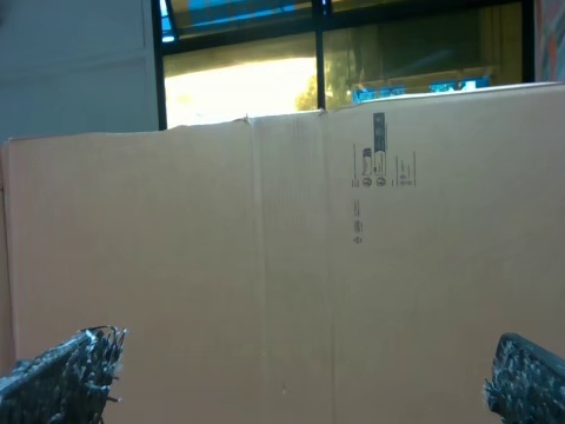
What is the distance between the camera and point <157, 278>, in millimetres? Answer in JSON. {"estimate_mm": 839}
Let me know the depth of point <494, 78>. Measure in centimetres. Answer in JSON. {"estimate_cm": 219.5}
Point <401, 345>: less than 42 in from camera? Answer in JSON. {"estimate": true}
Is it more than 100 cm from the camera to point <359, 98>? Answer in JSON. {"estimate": true}
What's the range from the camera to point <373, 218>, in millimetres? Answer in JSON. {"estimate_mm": 657}
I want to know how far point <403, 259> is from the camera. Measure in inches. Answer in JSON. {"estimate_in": 25.3}
